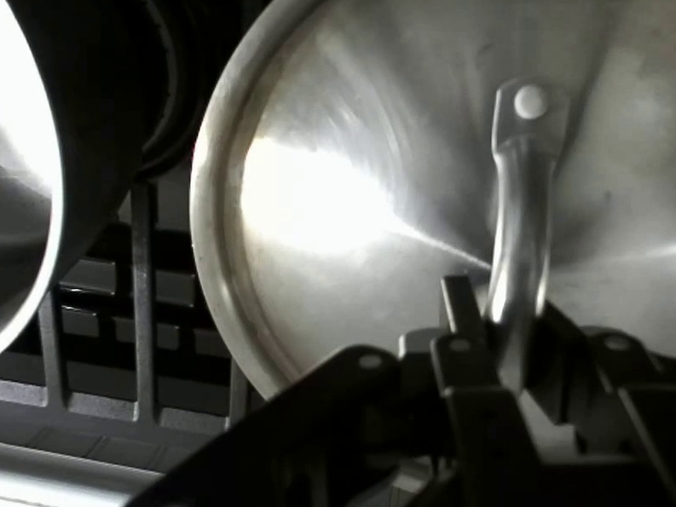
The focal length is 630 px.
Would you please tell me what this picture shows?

A dark gripper is at the handle of a shiny metal lid, with a slatted dark surface and part of a round, bright-rimmed container to the left.

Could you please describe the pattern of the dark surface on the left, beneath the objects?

A grid of bars with gaps

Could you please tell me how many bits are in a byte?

Eight bits

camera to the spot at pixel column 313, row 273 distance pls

19.8 centimeters

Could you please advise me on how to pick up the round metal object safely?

Grip it firmly by its handle and lift it slowly, taking care in case the metal is hot.

